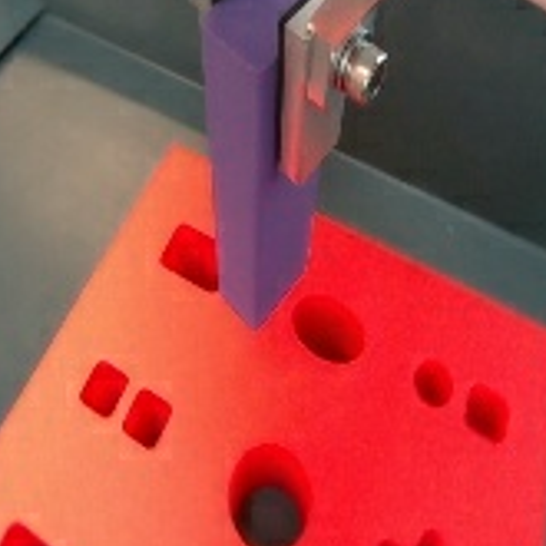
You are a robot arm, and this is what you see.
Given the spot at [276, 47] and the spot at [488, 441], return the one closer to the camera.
The spot at [276, 47]
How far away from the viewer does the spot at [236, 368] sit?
9.9 in
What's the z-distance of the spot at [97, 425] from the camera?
9.4 in
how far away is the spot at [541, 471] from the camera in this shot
9.3 in
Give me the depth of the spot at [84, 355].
10.0 in
